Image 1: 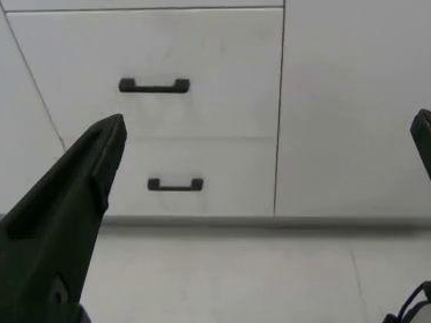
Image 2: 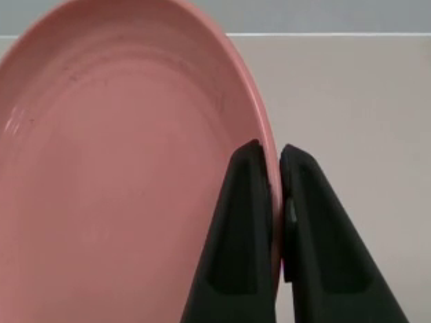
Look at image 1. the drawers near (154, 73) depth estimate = 55.9 centimeters
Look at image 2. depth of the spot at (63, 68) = 17.9 centimeters
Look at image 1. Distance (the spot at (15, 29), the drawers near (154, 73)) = 19.4 centimeters
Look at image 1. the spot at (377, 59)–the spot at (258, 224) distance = 45.8 centimeters
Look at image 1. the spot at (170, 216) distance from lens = 84.5 centimeters
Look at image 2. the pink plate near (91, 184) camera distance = 17.2 centimeters
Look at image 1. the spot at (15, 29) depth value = 53.6 centimeters
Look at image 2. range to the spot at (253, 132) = 12.1 centimeters
